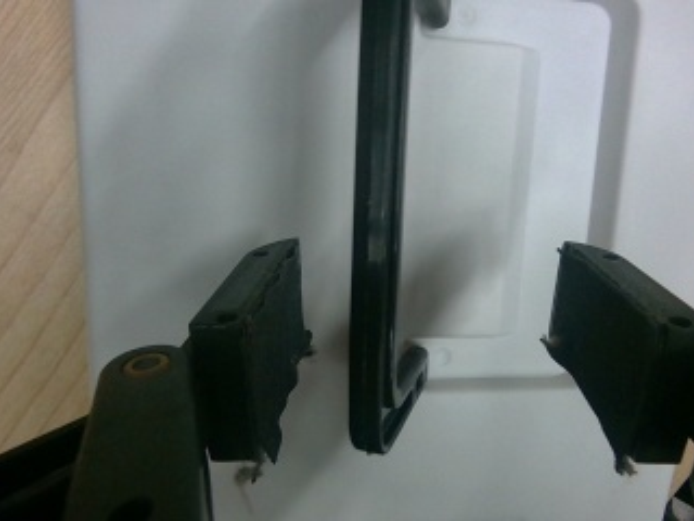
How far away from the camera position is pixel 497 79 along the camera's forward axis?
12.9cm

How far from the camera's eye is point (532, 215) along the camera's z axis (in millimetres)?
135

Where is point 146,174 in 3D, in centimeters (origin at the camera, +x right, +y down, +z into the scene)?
(-5.3, -2.3, 13.0)

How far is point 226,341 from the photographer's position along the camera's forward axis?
7.1 centimetres

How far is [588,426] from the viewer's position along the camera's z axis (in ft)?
0.48

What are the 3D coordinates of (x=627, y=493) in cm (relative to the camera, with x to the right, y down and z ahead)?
(9.5, 7.9, 15.0)

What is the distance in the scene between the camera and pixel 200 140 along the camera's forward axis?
5.08 inches

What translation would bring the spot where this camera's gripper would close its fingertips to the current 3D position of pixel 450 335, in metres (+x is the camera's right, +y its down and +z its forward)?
(0.012, 0.016, 0.028)

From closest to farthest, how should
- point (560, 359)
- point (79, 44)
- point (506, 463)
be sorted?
point (560, 359)
point (79, 44)
point (506, 463)

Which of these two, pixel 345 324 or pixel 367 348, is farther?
pixel 345 324

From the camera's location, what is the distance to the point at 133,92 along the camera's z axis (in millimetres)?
126

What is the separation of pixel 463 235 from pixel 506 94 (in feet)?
0.14

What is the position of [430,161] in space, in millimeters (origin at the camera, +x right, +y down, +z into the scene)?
(24, -28, 132)

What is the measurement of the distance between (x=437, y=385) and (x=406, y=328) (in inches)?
0.80

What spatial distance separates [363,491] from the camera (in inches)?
5.72

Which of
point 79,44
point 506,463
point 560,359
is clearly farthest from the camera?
point 506,463

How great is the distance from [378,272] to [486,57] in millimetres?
79

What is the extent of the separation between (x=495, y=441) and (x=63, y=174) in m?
0.15

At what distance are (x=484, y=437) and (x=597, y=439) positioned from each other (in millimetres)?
38

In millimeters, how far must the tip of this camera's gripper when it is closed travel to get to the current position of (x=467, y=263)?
31

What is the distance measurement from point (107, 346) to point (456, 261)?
0.335 ft

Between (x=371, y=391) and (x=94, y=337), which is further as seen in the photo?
(x=94, y=337)

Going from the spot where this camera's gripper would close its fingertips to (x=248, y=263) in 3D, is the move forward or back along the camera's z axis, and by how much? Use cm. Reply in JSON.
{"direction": "back", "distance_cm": 1.9}

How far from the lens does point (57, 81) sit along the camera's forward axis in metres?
0.14

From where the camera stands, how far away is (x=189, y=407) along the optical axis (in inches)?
2.48

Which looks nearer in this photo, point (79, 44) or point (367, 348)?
point (367, 348)

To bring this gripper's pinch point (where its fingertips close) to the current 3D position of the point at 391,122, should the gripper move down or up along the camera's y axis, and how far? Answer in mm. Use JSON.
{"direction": "up", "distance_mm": 33}
